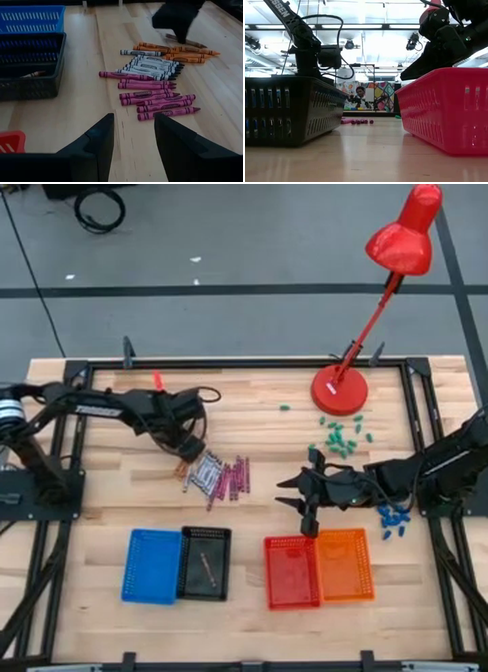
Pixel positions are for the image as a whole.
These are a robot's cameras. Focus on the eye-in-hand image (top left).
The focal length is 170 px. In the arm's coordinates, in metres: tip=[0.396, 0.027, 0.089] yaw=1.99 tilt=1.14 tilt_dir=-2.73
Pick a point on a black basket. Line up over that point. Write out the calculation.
Black basket: at (5, 66)
Where the gripper would land: (125, 171)
Offset right in the image ≈ -0.207 m
Offset up in the image ≈ 0.171 m
Image right, in the arm's axes = (cos(yaw), sin(yaw)) = (cos(1.99), sin(1.99)) = (-0.407, 0.913)
Image up, in the arm's axes = (-sin(yaw), cos(yaw)) = (-0.913, -0.407)
Move = offset right × image right + offset up × image up = -0.207 × (-0.407, 0.913) + 0.171 × (-0.913, -0.407) = (-0.072, -0.259) m
Goal = tip + move = (0.396, 0.027) + (-0.072, -0.259) = (0.324, -0.232) m
Length of the move = √((-0.072)² + (-0.259)²) = 0.269 m
Lined up before the move (within 0.02 m)? 0.269 ≥ 0.02, so no
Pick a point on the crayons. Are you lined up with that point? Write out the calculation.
Crayons: at (152, 81)
Where the gripper would land: (125, 171)
Offset right in the image ≈ 0.046 m
Offset up in the image ≈ 0.135 m
Image right, in the arm's axes = (cos(yaw), sin(yaw)) = (cos(1.99), sin(1.99)) = (-0.407, 0.913)
Image up, in the arm's axes = (-sin(yaw), cos(yaw)) = (-0.913, -0.407)
Move = offset right × image right + offset up × image up = 0.046 × (-0.407, 0.913) + 0.135 × (-0.913, -0.407) = (-0.142, -0.013) m
Goal = tip + move = (0.396, 0.027) + (-0.142, -0.013) = (0.254, 0.014) m
Length of the move = √((-0.142)² + (-0.013)²) = 0.143 m
Lined up (within 0.02 m)? 0.143 ≥ 0.02, so no
